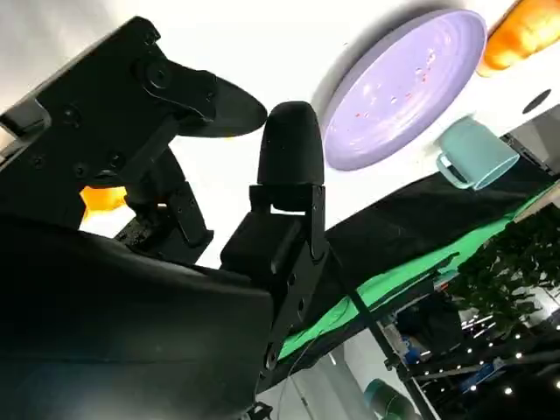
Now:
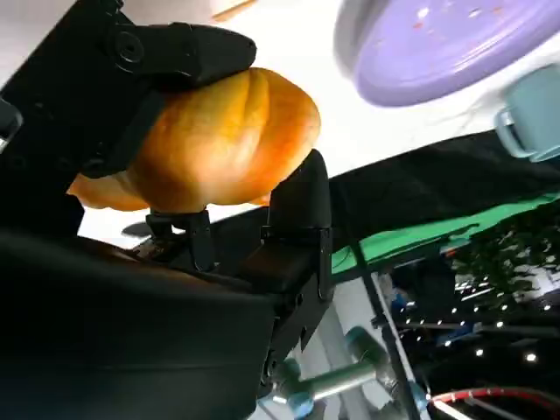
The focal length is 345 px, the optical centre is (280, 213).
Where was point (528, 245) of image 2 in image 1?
[519, 266]
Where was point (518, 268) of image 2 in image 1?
[515, 291]
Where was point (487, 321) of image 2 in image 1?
[505, 355]
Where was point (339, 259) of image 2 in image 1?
[342, 310]
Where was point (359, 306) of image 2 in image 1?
[371, 361]
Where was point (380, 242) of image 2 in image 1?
[374, 287]
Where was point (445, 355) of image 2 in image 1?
[474, 402]
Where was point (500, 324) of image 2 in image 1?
[518, 355]
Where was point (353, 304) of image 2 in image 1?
[365, 360]
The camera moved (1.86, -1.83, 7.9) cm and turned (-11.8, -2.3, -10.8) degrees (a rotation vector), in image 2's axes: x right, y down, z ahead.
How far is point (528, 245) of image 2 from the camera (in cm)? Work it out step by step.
Same point in image 1: (519, 266)
Lens distortion: small
Corrected for the turn = (519, 266) rotated by (11.8, 2.3, 10.8) degrees = (526, 241)
Parallax in y = 241 - 245 = -4 px, too small to triangulate
Estimated depth: about 344.6 cm
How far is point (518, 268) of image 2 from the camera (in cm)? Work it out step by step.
Same point in image 1: (515, 291)
Lens distortion: small
Corrected for the turn = (515, 291) rotated by (11.8, 2.3, 10.8) degrees = (514, 263)
Parallax in y = 263 - 268 = -5 px, too small to triangulate
Estimated depth: about 353.4 cm
